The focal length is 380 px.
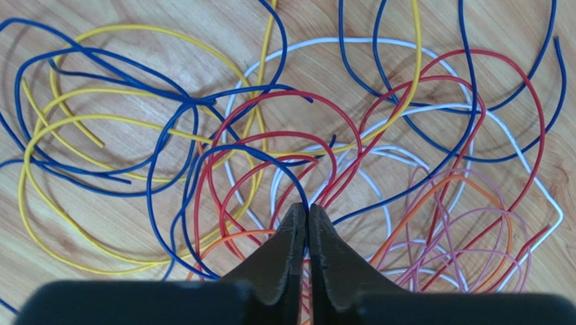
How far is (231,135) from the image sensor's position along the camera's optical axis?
18.6cm

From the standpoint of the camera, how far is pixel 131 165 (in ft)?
0.63

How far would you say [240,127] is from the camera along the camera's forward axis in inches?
7.27

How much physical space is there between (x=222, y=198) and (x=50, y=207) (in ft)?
0.29

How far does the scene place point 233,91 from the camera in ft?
0.57

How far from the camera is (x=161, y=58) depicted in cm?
17.3

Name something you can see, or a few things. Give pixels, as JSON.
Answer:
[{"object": "blue cable", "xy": [284, 166]}]

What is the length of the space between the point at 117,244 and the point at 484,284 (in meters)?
0.21

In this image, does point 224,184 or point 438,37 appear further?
point 224,184

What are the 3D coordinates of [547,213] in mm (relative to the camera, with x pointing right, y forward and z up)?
(150, 206, -29)

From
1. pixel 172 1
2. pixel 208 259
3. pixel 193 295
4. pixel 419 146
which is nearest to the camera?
pixel 193 295

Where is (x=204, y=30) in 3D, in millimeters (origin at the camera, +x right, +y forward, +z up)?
(-37, 169, 58)

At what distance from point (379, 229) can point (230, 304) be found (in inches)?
7.27

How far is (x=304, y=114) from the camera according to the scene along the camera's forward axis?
183 mm

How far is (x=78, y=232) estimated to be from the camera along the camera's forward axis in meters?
0.20

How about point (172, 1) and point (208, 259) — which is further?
point (208, 259)

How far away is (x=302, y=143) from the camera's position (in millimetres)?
188

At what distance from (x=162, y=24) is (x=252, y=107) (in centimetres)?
5.3
